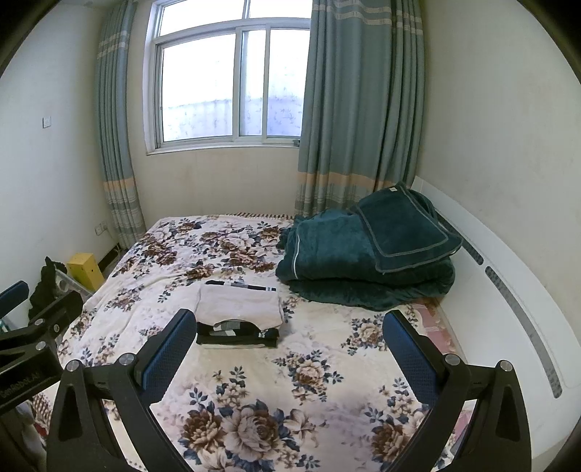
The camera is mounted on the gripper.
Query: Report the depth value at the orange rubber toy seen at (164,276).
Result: not found
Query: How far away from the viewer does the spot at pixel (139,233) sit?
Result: approx. 157.5 cm
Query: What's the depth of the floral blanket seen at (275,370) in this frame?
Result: approx. 57.8 cm
